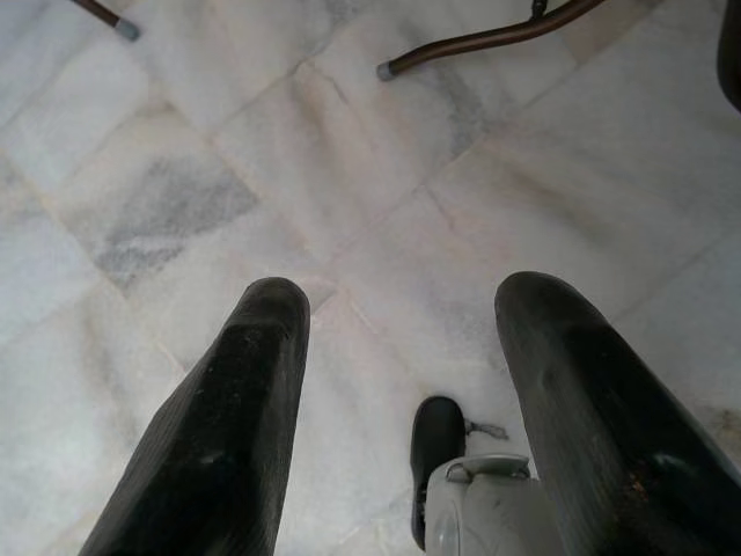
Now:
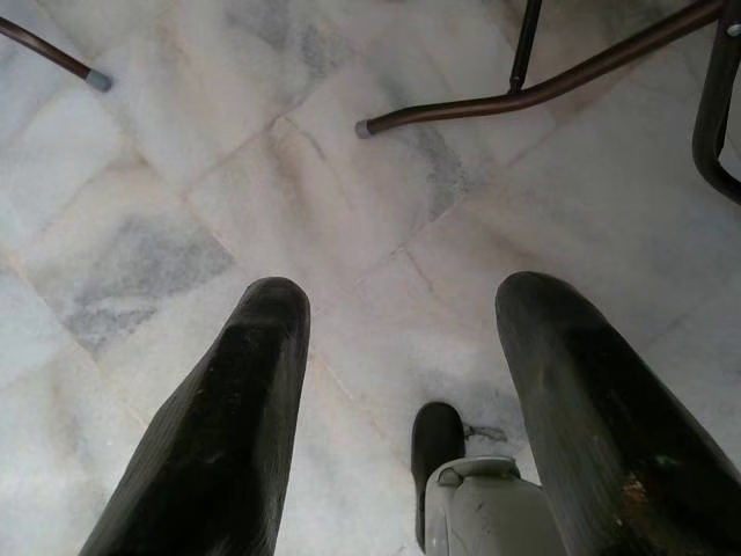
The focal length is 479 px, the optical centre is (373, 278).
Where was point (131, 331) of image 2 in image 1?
[159, 269]
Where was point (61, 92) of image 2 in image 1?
[91, 41]
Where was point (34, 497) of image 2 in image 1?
[69, 426]
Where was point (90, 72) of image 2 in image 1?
[119, 21]
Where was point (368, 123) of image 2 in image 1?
[389, 63]
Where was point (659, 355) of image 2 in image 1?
[680, 288]
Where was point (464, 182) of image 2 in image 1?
[484, 122]
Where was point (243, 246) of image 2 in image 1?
[268, 186]
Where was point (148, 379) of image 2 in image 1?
[176, 314]
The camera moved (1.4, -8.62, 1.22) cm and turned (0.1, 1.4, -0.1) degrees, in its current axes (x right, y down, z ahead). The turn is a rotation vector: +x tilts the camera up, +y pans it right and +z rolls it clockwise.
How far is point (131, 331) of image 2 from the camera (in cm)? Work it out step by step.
In image 1: (159, 269)
Lens distortion: small
Without the rotation = (159, 269) rotated by (-0.1, -1.4, 0.1) degrees = (145, 269)
Parallax in y = 269 − 331 = -62 px
Pixels from centre = 269 − 278 = -9 px
Depth = (focal length × move down − pixels from centre × move ahead) ÷ parallax = (479 × (-8.62) − (-9) × 1.22) ÷ (-62) = (-4128.98 − (-10.98)) ÷ (-62) = -4118 ÷ (-62) = 66.4 cm
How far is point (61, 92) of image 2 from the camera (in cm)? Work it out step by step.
In image 1: (91, 41)
Lens distortion: small
Without the rotation = (91, 41) rotated by (-0.1, -1.4, 0.1) degrees = (76, 38)
Parallax in y = 38 − 92 = -54 px
Pixels from centre = 38 − 278 = -240 px
Depth = (focal length × move down − pixels from centre × move ahead) ÷ parallax = (479 × (-8.62) − (-240) × 1.22) ÷ (-54) = (-4128.98 − (-292.8)) ÷ (-54) = -3836.18 ÷ (-54) = 71.0 cm
